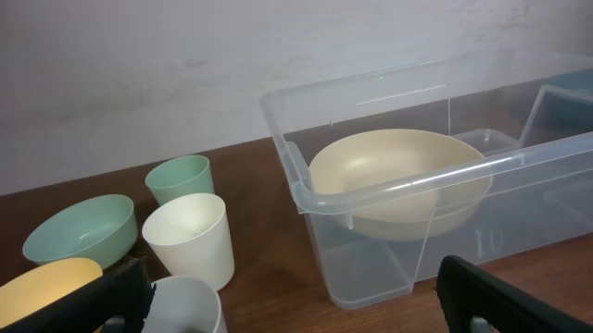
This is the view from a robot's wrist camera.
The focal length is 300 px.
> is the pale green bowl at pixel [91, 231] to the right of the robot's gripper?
no
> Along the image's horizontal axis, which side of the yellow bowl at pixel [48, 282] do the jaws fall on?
right
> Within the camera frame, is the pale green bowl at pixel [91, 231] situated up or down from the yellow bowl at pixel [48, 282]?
up
